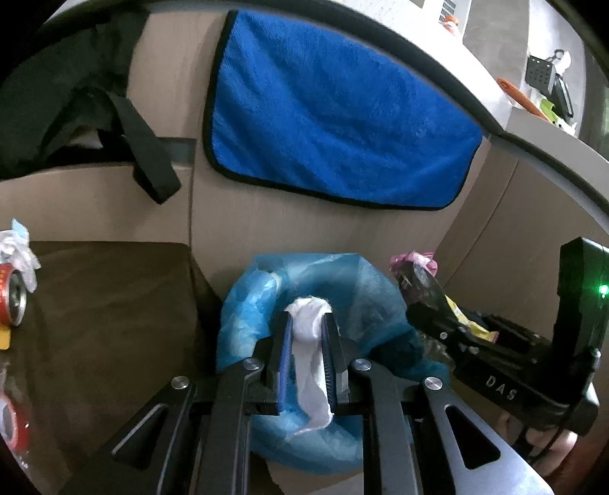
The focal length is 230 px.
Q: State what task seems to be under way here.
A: Trash is being put into a bag-lined bin.
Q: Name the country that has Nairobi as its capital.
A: Kenya
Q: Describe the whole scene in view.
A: A gripper holds a crumpled white item over a container lined with a translucent blue bag, while a second black gripper on the right holds some wrappers. A blue cloth with a dark edge lies on a beige surface beyond, with a black strapped item to its left. A red can and other small items sit at the left edge, on or beside a dark brown surface.
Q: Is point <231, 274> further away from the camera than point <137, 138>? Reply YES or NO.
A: YES
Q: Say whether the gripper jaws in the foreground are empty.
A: No, they hold something white.
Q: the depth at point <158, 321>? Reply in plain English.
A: That's 16.5 cm.
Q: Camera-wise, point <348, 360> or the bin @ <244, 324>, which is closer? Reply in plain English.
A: Point <348, 360> is closer to the camera.
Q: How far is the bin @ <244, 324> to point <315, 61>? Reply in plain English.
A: It's about 23.8 cm.
